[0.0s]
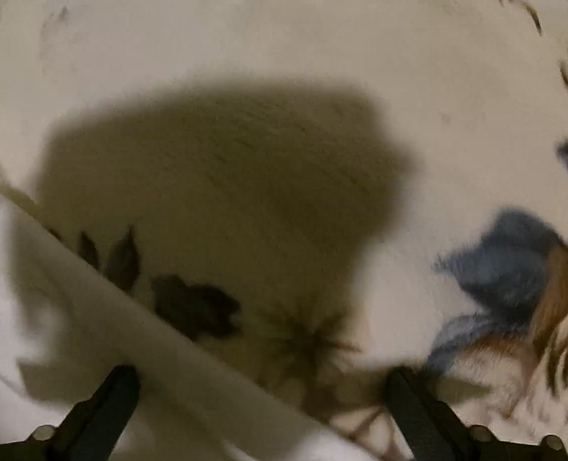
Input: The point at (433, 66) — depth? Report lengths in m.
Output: approx. 0.110 m
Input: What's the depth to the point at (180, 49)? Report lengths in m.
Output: approx. 0.118 m
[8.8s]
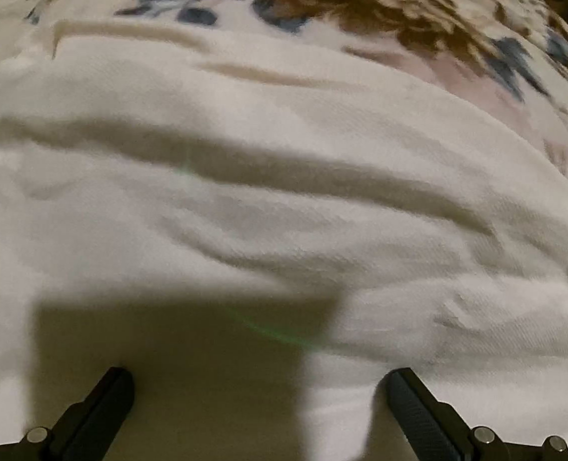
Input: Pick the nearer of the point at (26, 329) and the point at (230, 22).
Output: the point at (26, 329)
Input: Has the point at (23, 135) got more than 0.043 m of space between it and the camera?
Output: yes
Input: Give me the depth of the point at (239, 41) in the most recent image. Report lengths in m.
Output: approx. 0.102 m
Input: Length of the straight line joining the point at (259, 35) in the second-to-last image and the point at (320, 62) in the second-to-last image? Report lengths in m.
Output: approx. 0.030 m
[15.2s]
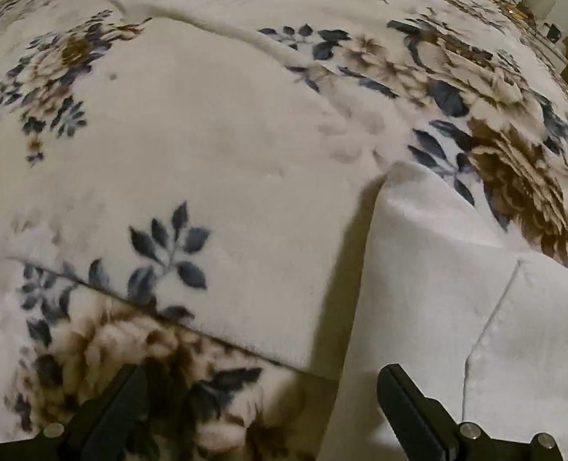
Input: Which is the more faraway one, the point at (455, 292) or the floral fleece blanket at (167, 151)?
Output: the floral fleece blanket at (167, 151)
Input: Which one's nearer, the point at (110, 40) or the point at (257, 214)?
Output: the point at (257, 214)
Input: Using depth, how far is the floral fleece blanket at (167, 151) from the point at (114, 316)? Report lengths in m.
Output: approx. 0.113 m
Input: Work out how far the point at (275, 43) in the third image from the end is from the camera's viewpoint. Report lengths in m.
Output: approx. 0.115 m
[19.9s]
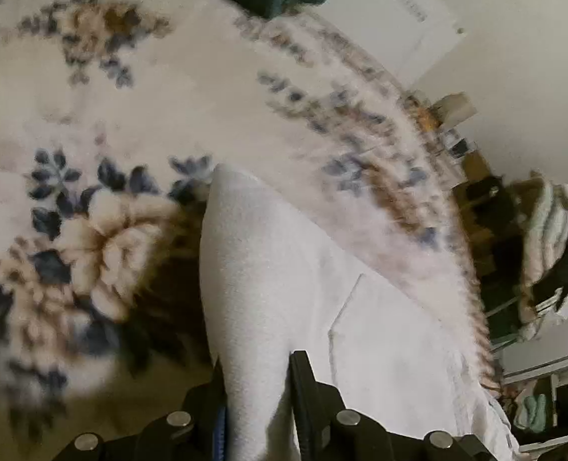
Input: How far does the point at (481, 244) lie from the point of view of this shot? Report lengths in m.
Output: approx. 1.752 m
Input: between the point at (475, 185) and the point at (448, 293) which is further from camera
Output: the point at (475, 185)
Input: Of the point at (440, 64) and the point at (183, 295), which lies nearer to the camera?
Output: the point at (183, 295)
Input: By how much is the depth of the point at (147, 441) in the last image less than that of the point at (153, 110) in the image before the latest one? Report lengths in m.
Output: 0.140 m
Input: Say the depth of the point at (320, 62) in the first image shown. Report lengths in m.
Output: approx. 0.113 m
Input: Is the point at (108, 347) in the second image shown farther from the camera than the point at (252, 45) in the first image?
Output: no
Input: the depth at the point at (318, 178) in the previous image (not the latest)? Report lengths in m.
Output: approx. 0.188 m
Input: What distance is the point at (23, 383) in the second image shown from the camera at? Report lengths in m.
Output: approx. 0.084 m
